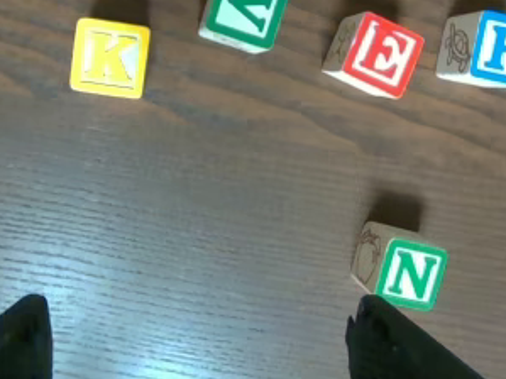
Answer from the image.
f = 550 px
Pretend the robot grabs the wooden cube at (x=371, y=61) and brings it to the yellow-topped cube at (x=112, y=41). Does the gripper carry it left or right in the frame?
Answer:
left
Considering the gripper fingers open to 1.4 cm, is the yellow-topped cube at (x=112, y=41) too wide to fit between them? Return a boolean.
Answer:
true
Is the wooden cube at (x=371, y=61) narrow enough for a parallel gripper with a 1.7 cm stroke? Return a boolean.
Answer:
false
